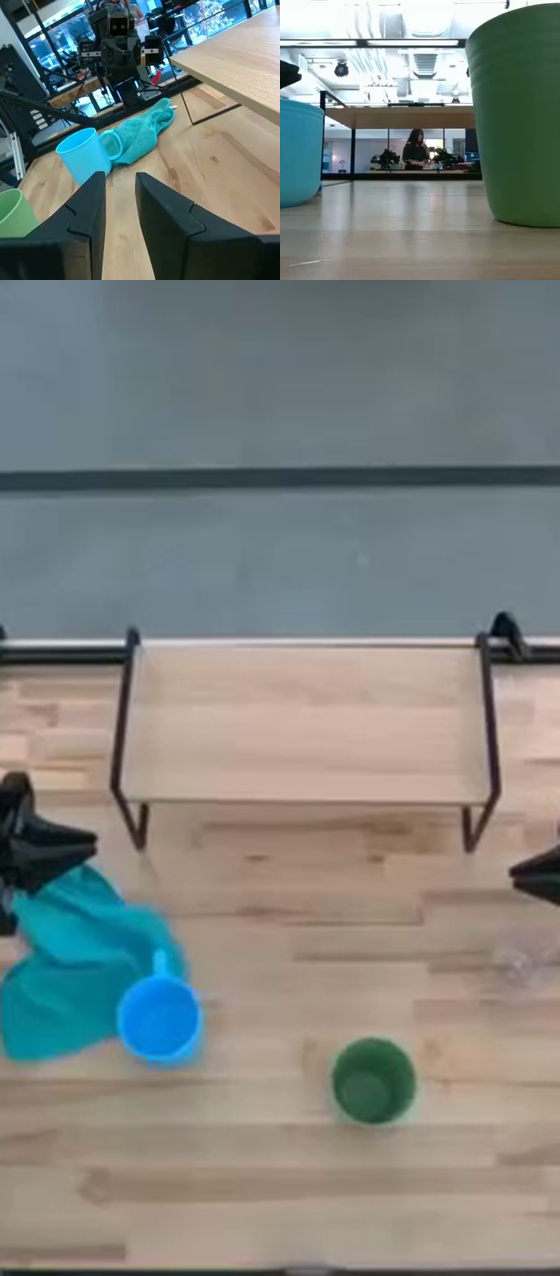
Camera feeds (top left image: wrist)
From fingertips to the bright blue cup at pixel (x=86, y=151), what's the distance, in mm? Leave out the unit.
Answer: 350
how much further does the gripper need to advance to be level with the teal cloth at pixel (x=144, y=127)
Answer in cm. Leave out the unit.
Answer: 43
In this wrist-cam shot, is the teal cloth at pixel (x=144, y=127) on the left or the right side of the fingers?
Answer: right
